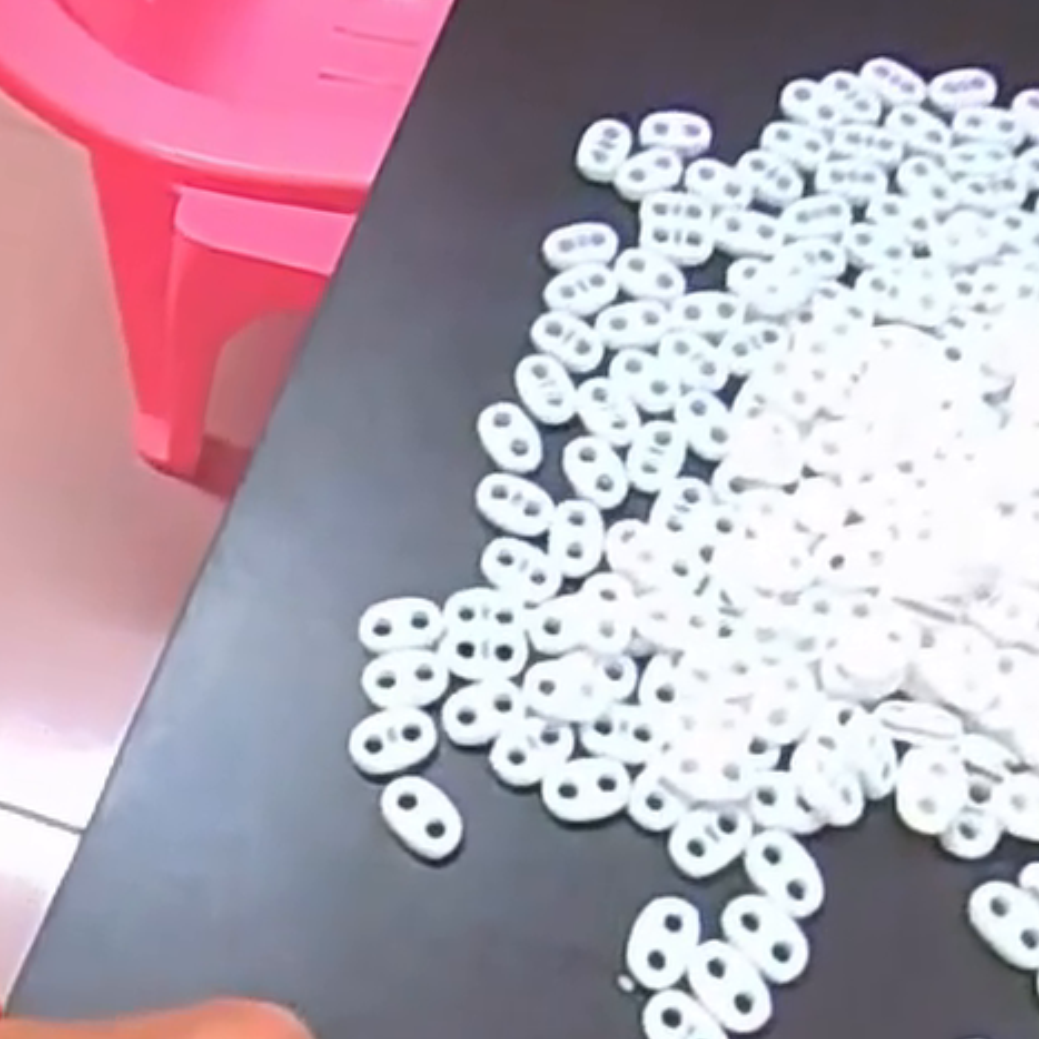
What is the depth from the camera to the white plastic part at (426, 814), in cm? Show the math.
Opposite edges: (391, 781), (453, 855)
True size across the view ≈ 2.4 cm
Apparent size = √((453 - 391)² + (855 - 781)²) = 97 px
Focal length ≈ 1550 px
Distance from the camera = focal length × true size / apparent size = 1550 × 2.4 / 97 = 38.4 cm
